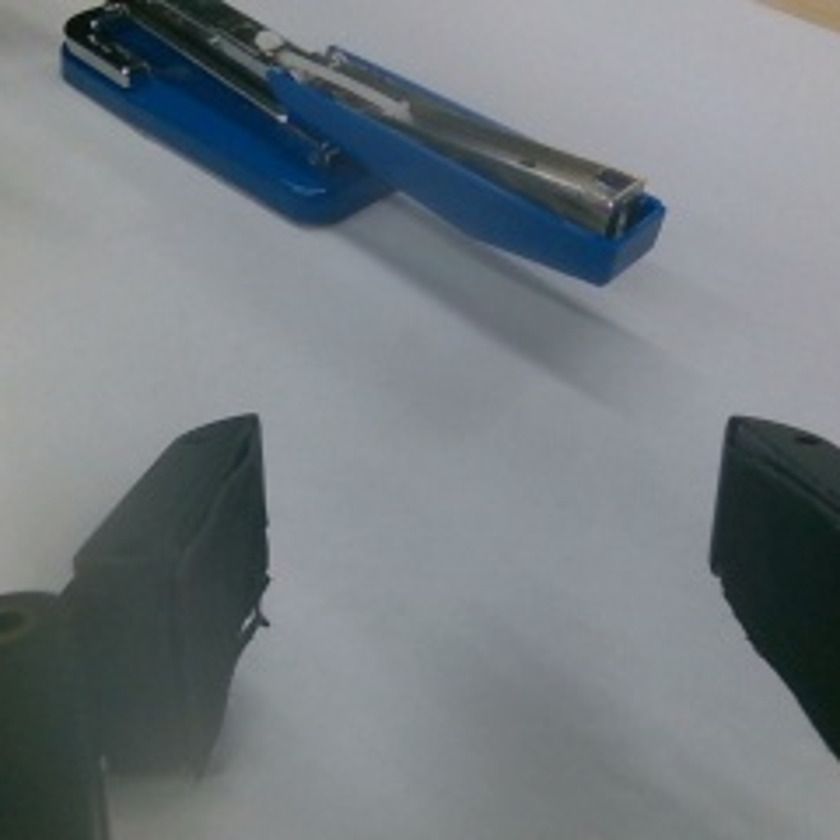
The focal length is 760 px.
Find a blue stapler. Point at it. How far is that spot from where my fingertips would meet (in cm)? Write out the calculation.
Where the fingertips would meet: at (482, 463), depth: about 11.2 cm
Blue stapler: at (313, 127), depth: about 20.9 cm
Forward = object depth - fingertip depth = 20.9 - 11.2 = 9.7 cm
Right of the fingertips: about -3.9 cm
Down from the fingertips: about -8.7 cm
Straight-line distance = sqrt(forward^2 + right^2 + down^2) = sqrt(9.7^2 + (-3.9)^2 + (-8.7)^2) = 13.6 cm
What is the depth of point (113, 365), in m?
0.177
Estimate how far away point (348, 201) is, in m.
0.215
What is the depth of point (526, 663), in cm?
13.7
